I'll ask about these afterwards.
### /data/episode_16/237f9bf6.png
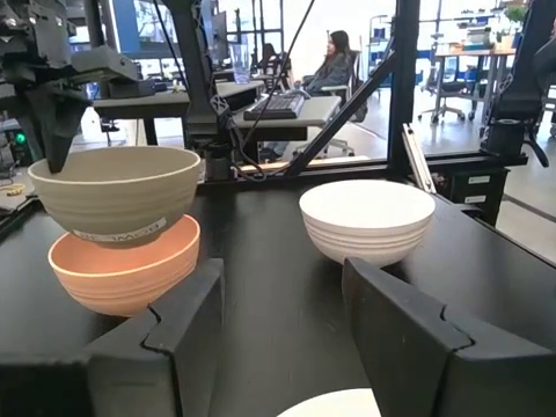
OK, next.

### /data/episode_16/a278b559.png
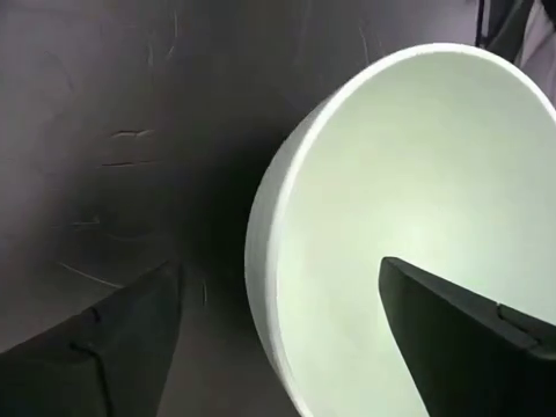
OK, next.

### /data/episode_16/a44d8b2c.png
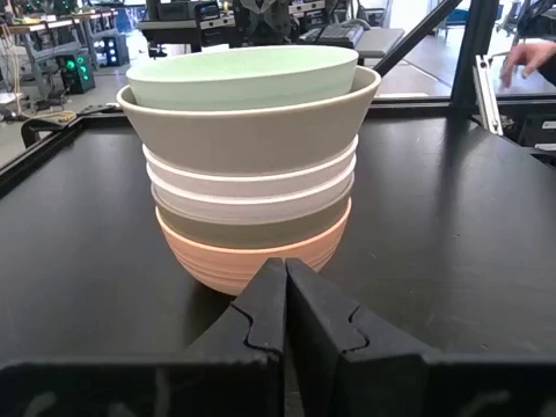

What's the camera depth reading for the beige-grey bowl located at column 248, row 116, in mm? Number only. 175
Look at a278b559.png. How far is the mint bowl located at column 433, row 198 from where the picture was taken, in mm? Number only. 181
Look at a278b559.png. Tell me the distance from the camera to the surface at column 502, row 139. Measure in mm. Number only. 159
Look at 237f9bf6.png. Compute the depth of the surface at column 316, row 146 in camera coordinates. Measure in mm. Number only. 782
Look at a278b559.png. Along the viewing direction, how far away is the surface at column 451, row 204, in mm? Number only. 178
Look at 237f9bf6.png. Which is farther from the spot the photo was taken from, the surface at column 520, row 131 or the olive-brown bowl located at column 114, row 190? surface at column 520, row 131
